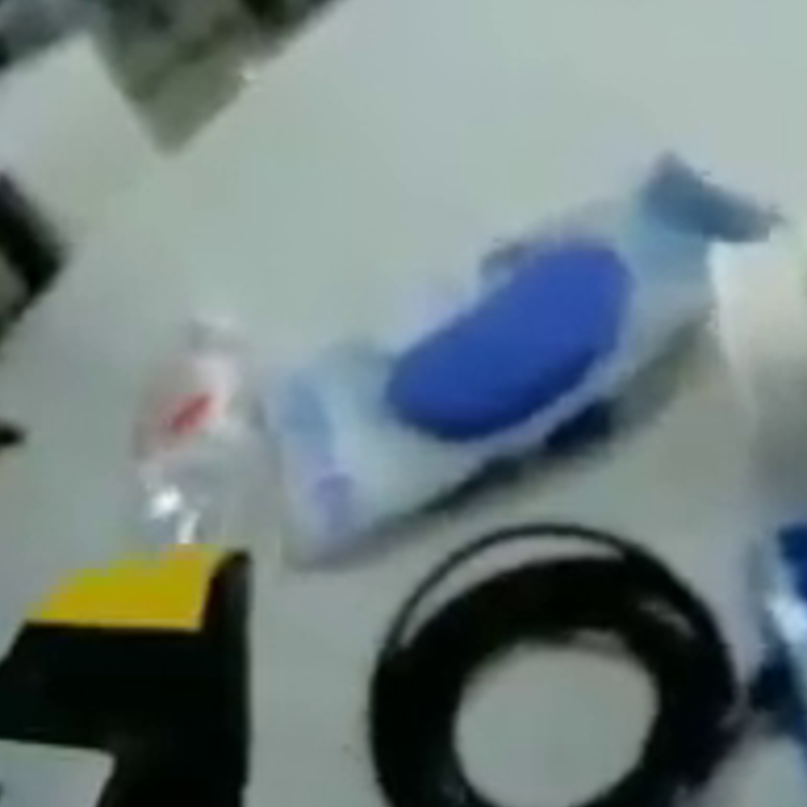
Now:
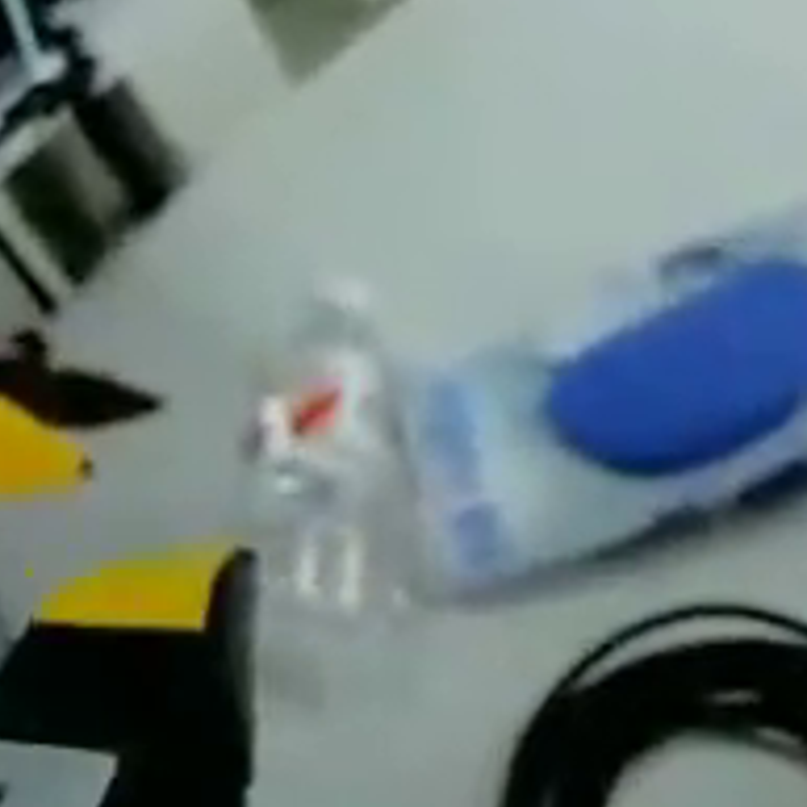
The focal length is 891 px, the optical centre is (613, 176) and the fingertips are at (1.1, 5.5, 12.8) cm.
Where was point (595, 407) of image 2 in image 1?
[425, 388]
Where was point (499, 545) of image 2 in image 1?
[351, 507]
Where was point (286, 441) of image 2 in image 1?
[165, 440]
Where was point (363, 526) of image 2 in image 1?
[234, 501]
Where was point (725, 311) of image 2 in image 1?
[529, 297]
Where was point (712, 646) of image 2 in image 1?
[533, 567]
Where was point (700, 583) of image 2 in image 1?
[517, 516]
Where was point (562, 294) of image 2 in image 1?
[399, 294]
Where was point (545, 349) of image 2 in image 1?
[382, 345]
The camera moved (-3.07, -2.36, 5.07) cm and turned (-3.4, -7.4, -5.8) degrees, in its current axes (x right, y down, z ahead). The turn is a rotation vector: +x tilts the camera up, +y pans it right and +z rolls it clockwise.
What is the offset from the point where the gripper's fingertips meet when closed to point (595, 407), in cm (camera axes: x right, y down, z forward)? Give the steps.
Same point in image 1: (425, 388)
Lens distortion: small
Without the rotation = (425, 388) rotated by (3.4, 7.4, 5.8) degrees = (527, 316)
Parallax in y = 316 - 407 = -91 px
Pixels from centre = 316 - 176 = 140 px
Depth = (focal length × move down - pixels from centre × move ahead) / parallax = (891 × (-2.36) - 140 × 5.07) / (-91) = (-2102.76 - 709.8) / (-91) = -2812.56 / (-91) = 30.9 cm
Right of the camera ≈ -0.6 cm
Down from the camera ≈ 8.2 cm
From the fingertips = (right, down, depth) - fingertips = (-0.6, 8.2, 30.9) - (1.1, 5.5, 12.8) = (-1.7, 2.7, 18.1) cm
Between the fingers? no
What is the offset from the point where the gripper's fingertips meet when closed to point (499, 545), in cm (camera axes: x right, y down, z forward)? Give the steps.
Same point in image 1: (351, 507)
Lens distortion: noticeable, but triangulation still works here
Without the rotation = (351, 507) rotated by (3.4, 7.4, 5.8) degrees = (448, 418)
Parallax in y = 418 - 545 = -127 px
Pixels from centre = 418 - 176 = 242 px
Depth = (focal length × move down - pixels from centre × move ahead) / parallax = (891 × (-2.36) - 242 × 5.07) / (-127) = (-2102.76 - 1226.94) / (-127) = -3329.7 / (-127) = 26.2 cm
Right of the camera ≈ -3.6 cm
Down from the camera ≈ 11.6 cm
From the fingertips = (right, down, depth) - fingertips = (-3.6, 11.6, 26.2) - (1.1, 5.5, 12.8) = (-4.7, 6.1, 13.4) cm
Between the fingers? no
